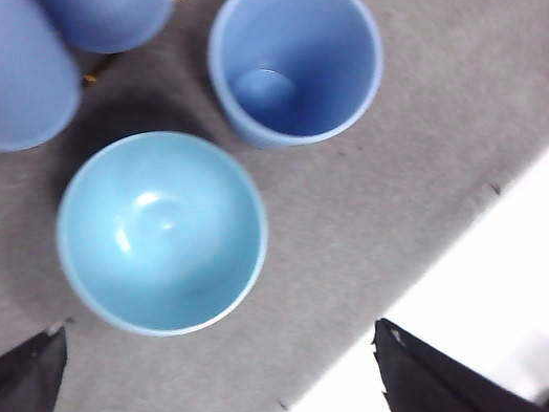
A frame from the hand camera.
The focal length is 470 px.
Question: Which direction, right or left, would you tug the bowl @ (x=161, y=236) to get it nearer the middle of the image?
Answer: right

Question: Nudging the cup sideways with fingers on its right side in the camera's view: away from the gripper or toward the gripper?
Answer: toward the gripper

